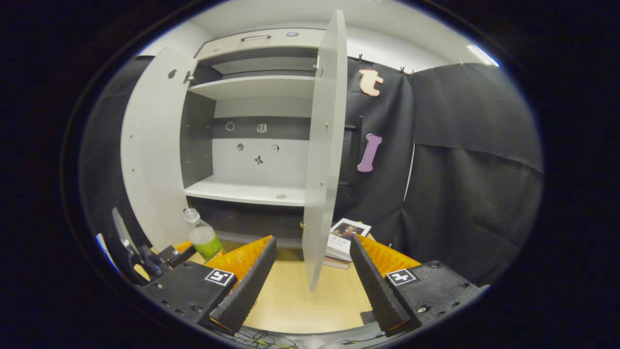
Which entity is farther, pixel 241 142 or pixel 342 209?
pixel 342 209

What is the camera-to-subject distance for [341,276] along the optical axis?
0.486m

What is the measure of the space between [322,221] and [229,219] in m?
0.606

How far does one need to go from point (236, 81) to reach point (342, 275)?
2.873 feet

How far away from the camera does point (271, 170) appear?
0.674 metres

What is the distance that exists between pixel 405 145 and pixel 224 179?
3.828ft

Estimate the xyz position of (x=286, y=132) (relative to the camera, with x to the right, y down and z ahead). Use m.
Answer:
(-0.103, -0.221, 0.632)

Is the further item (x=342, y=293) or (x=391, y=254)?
(x=342, y=293)

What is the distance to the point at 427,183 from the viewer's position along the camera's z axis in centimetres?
84.0

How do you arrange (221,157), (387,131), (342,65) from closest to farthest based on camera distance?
(342,65)
(221,157)
(387,131)

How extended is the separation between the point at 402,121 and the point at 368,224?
0.941 m

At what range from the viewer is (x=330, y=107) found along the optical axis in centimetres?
20.0

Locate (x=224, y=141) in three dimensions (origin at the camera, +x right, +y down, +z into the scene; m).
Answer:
(-0.398, -0.191, 0.621)

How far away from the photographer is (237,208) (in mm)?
743

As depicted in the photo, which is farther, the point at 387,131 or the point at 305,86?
the point at 387,131

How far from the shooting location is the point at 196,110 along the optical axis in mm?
430

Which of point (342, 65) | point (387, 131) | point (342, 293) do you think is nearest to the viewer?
point (342, 65)

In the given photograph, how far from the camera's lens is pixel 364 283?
0.086m

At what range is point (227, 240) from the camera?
1.710 feet

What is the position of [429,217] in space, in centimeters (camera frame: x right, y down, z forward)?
(80.9, 30.8, 80.0)

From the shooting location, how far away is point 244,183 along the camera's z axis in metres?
0.607

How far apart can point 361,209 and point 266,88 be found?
105.7 centimetres

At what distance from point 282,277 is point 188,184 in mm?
545
